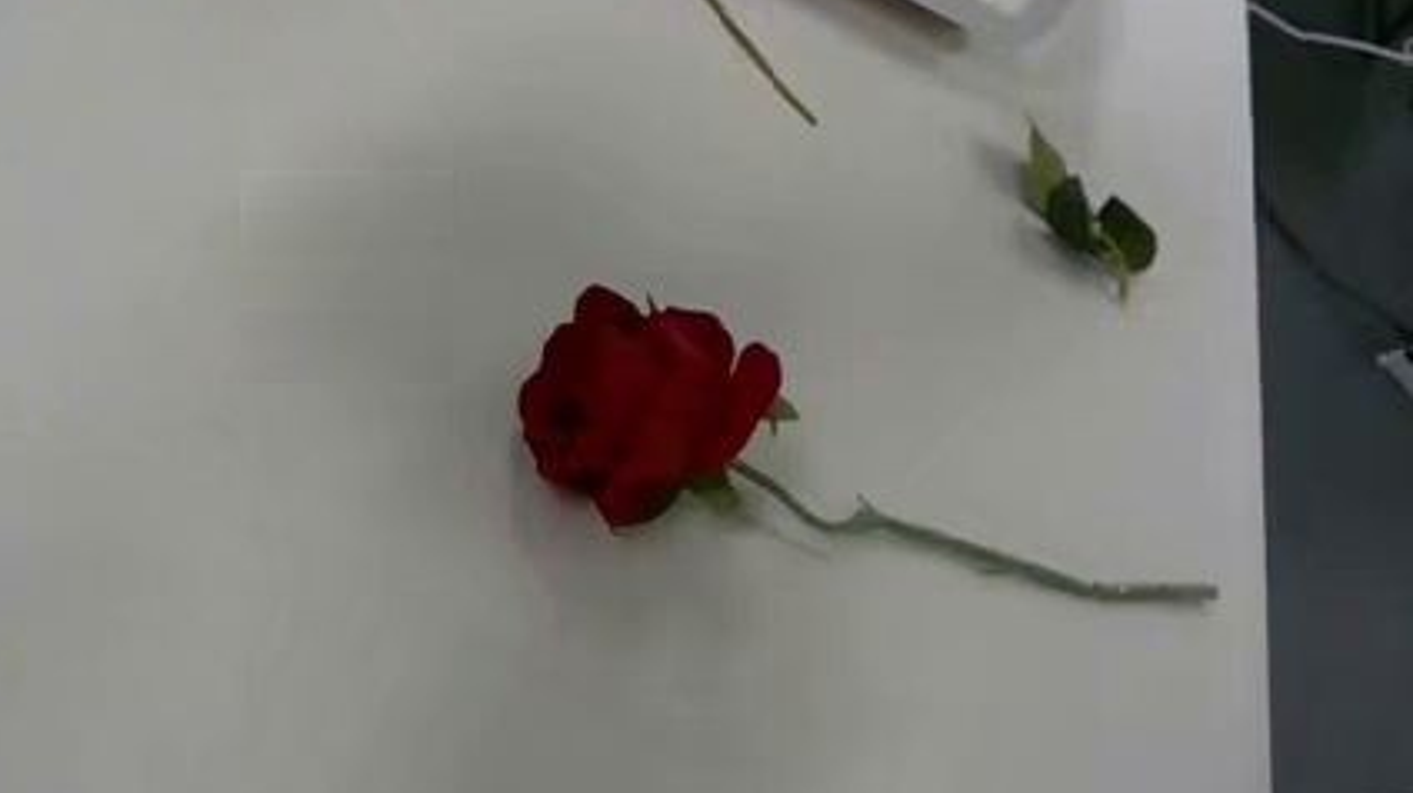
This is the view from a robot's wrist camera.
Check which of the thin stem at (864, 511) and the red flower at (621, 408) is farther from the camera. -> the thin stem
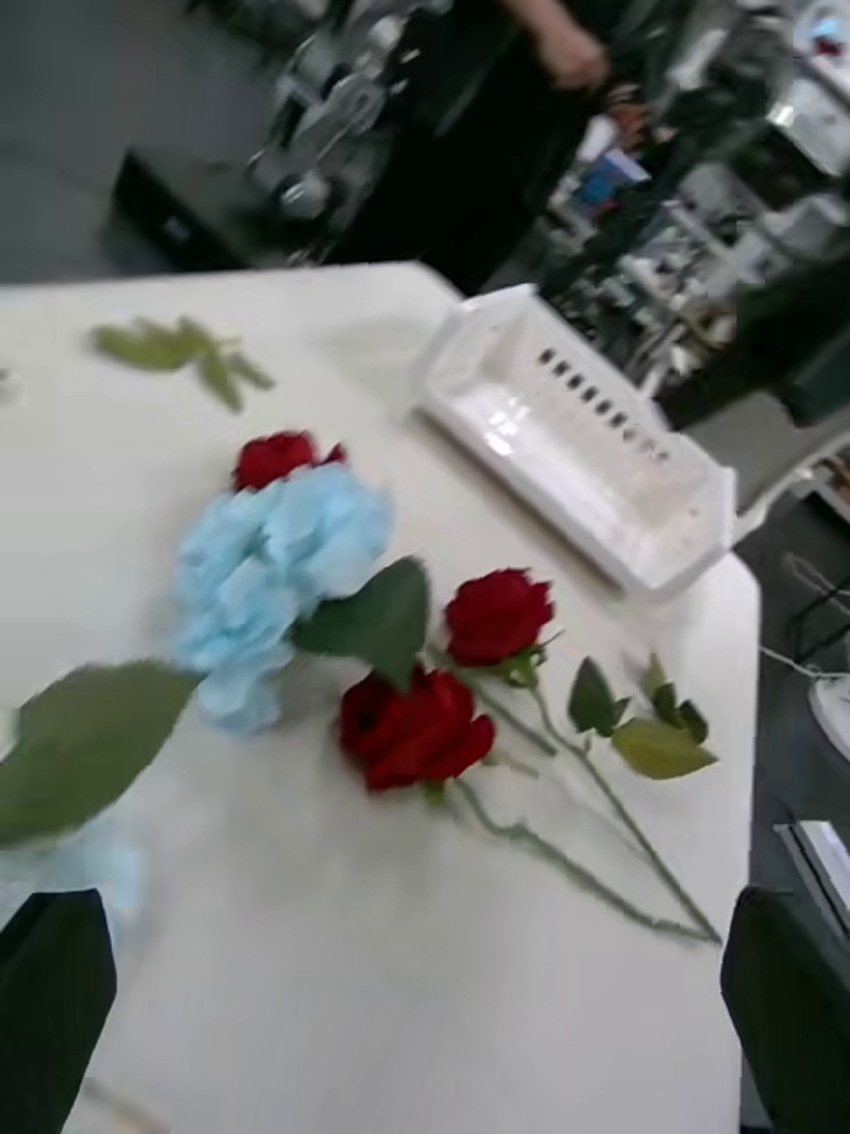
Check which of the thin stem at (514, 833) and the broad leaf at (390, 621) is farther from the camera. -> the thin stem
